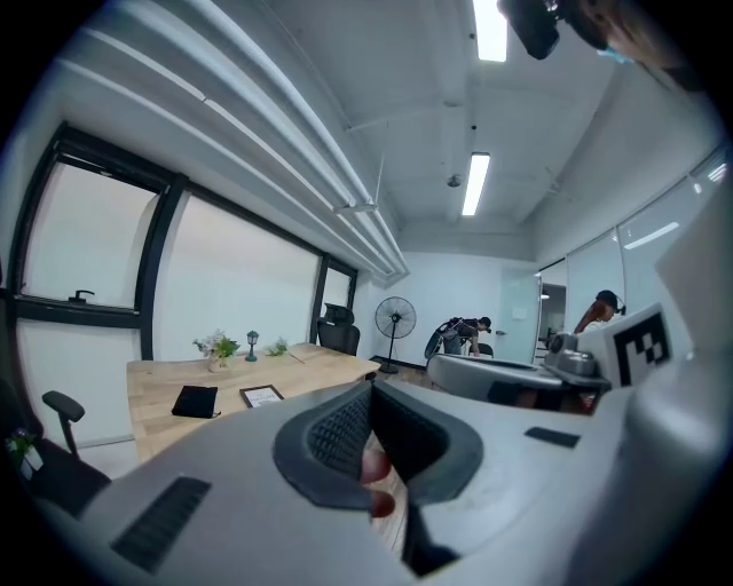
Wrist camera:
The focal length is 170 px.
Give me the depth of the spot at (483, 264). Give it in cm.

305.8

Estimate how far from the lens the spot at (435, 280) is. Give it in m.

3.363

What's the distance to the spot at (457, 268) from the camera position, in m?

3.241

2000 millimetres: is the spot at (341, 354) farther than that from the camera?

No.

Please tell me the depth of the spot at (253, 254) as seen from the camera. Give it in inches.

51.3

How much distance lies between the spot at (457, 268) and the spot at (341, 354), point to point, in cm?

291.7

